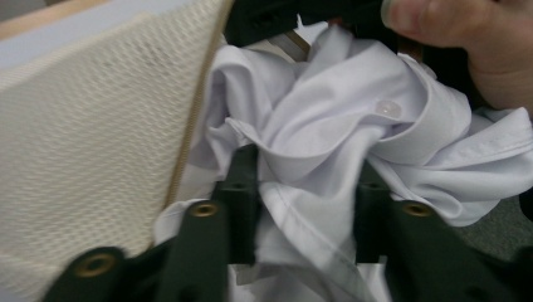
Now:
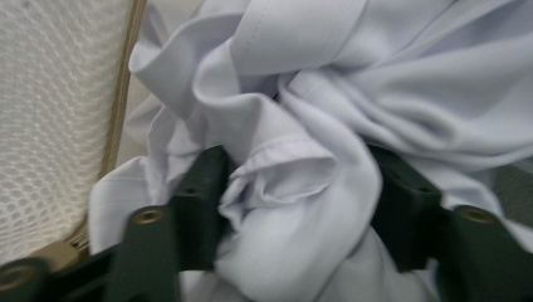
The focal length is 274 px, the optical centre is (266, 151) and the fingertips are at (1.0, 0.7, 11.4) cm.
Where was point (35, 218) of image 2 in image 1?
[121, 239]
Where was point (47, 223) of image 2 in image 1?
[130, 243]
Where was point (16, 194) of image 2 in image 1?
[104, 220]
